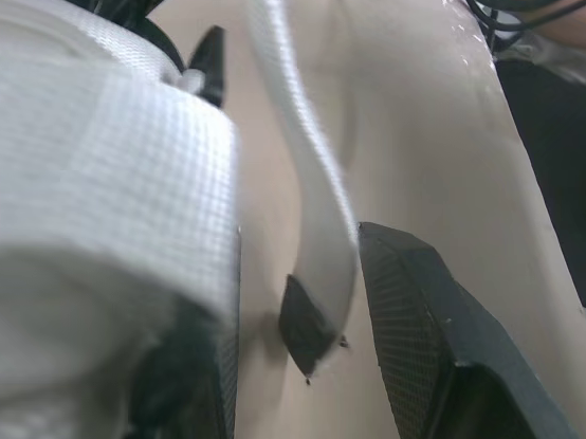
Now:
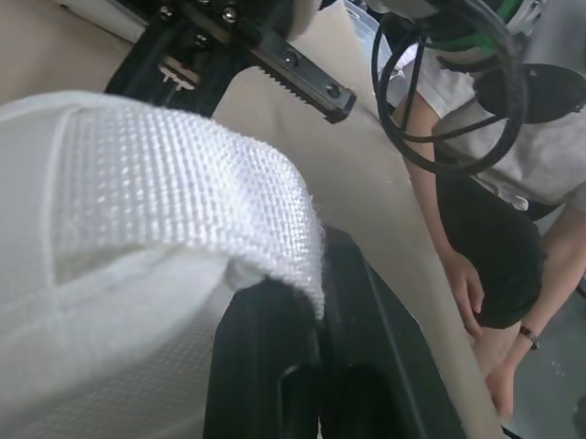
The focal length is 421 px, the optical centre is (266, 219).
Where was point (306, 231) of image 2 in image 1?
moved
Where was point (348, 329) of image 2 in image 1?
on the gripper
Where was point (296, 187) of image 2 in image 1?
moved
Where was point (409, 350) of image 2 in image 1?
on the gripper
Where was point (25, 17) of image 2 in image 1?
out of view
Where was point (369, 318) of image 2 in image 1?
on the gripper
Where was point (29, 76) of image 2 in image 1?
out of view
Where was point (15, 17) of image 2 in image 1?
out of view
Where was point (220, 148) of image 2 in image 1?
moved
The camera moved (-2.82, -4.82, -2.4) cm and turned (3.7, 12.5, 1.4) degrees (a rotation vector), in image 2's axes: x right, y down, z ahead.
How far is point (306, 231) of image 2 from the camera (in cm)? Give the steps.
In image 1: it moved, so can't triangulate
Depth by eye ~ 7.1 cm
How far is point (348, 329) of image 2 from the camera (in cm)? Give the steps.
In image 1: it moves with the camera, so can't triangulate
Depth by eye ~ 6.1 cm
